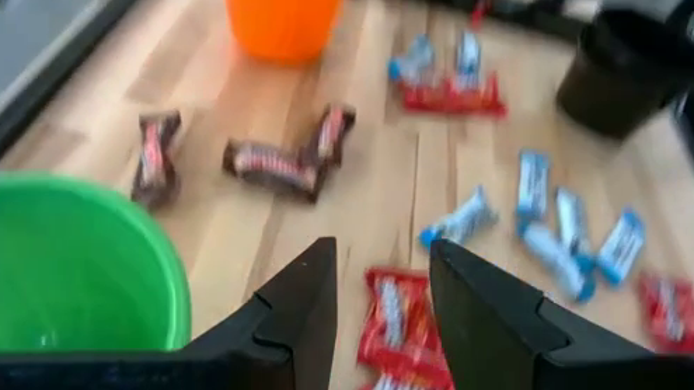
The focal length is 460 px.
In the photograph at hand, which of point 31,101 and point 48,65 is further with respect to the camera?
point 48,65

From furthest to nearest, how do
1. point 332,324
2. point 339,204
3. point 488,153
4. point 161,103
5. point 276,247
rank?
point 488,153 → point 161,103 → point 339,204 → point 276,247 → point 332,324

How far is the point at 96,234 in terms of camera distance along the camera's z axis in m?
0.248

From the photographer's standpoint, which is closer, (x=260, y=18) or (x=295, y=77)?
(x=260, y=18)

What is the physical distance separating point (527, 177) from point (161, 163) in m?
0.365

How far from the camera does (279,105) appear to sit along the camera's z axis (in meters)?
0.484

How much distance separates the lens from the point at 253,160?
15.82 inches

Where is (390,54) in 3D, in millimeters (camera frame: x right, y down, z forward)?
(56, -182, 580)

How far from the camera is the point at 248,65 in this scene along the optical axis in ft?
1.679

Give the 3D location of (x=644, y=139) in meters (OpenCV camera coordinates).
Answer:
(0.386, -0.072, 0.585)

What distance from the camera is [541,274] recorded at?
42.5cm

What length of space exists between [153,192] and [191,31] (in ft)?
0.806

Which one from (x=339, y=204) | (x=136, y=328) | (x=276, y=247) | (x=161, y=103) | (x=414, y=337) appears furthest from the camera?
(x=161, y=103)

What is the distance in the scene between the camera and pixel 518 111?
1.852ft

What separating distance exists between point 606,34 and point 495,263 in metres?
0.296

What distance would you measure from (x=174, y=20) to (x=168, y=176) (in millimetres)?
252

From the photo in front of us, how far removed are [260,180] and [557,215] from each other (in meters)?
0.304

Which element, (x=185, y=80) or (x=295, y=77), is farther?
(x=295, y=77)

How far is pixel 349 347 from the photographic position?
349mm

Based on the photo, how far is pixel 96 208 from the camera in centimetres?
23.3

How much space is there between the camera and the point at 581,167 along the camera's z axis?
0.525 metres

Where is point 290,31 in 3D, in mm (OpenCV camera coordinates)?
(-60, -175, 481)

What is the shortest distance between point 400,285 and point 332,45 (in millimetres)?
330
